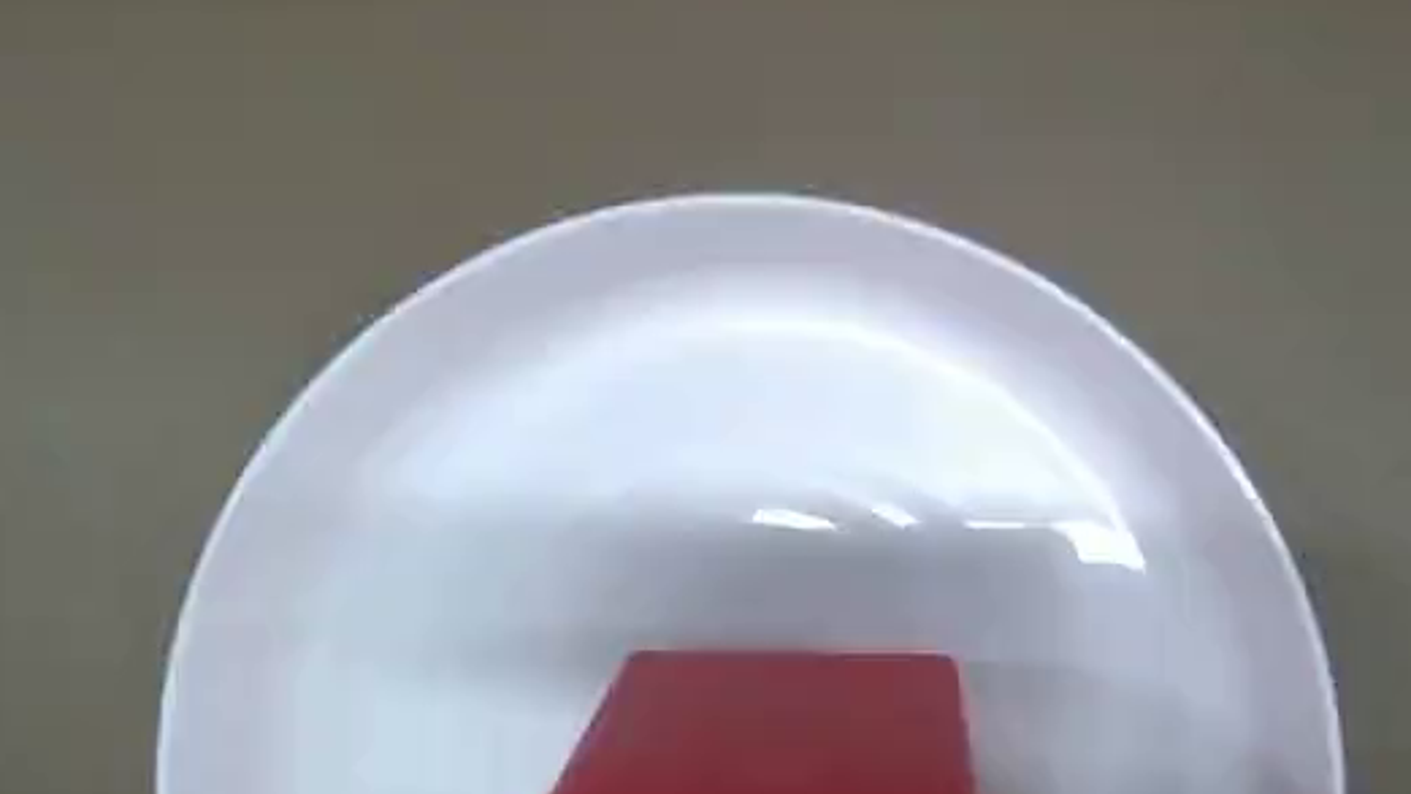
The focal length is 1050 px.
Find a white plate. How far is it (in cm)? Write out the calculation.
Location: (691, 421)
Edges: (182, 621), (1312, 621)
Apparent size = 1312 - 182 = 1130 px
Actual size ≈ 18.0 cm
Depth = focal length · actual size / apparent size = 1050 · 18.0 / 1130 = 16.7 cm
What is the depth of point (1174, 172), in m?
0.174
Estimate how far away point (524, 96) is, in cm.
18.2
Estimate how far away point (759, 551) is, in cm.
17.5
